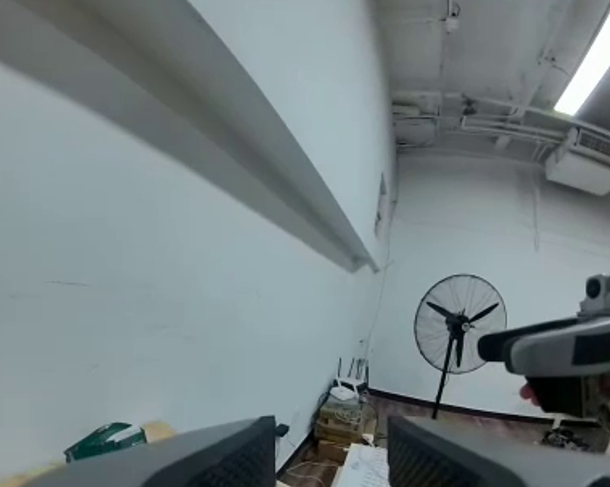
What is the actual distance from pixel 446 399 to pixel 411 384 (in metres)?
0.47

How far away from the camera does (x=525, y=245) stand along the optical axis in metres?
2.30

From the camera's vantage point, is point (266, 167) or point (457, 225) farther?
point (457, 225)

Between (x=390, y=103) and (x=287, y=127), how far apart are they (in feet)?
7.10

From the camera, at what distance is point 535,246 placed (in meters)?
2.24

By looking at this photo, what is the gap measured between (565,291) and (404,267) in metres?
2.13

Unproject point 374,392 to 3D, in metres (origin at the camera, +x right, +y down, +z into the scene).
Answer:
(0.809, 1.783, 2.459)

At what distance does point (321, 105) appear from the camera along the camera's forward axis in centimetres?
79.1

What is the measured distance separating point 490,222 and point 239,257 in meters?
3.06

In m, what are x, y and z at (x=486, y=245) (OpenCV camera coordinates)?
(2.167, -0.072, 2.477)

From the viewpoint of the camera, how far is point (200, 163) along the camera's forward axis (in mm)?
591

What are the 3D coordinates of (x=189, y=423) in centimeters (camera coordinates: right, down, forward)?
(-33.9, 47.3, 52.9)

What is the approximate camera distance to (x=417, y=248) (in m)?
2.77

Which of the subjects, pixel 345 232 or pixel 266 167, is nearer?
pixel 266 167

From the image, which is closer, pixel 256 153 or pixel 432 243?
pixel 256 153

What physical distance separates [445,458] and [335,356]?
6.711 ft

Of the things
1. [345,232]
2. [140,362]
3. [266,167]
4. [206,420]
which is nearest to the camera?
[140,362]

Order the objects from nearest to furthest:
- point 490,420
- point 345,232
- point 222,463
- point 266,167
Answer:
1. point 222,463
2. point 266,167
3. point 345,232
4. point 490,420

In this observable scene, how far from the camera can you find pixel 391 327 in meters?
2.61

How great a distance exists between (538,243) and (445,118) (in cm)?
189.3

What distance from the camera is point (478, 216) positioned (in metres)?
2.61

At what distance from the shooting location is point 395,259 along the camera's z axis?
2.83 meters

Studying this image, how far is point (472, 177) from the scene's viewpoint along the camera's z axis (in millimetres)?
2762
